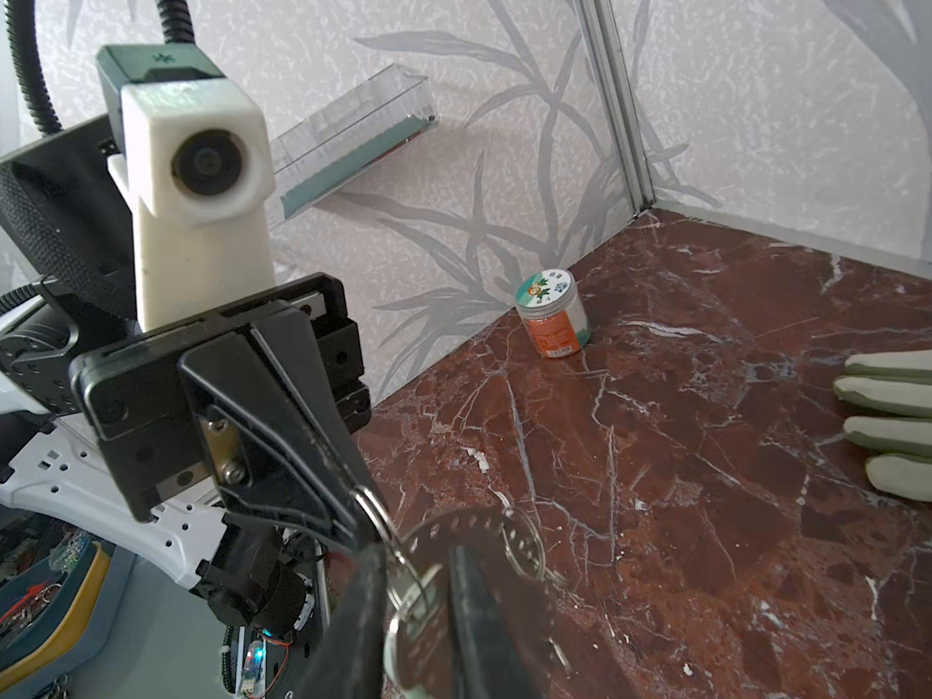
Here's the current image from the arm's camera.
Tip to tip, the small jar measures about 4.4 inches.
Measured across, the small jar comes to 3.1 inches.
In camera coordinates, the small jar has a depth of 22.3 inches.
